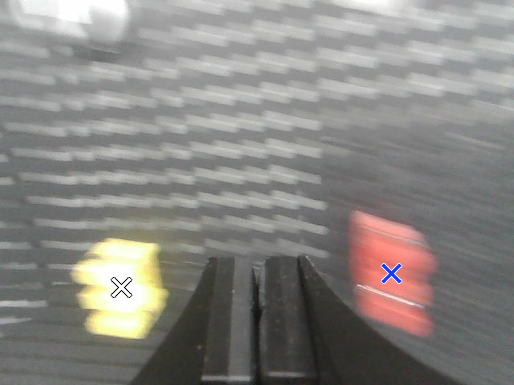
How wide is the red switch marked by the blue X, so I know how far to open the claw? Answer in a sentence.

For the red switch marked by the blue X, the width is 47mm.

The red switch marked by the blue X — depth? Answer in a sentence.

The distance between the camera and the red switch marked by the blue X comes out to 231mm.

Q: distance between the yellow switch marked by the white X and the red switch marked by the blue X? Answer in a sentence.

A string stretched from the yellow switch marked by the white X to the red switch marked by the blue X would measure 158mm.

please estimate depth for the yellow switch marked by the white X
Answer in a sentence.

The camera sees the yellow switch marked by the white X at a depth of 238mm.

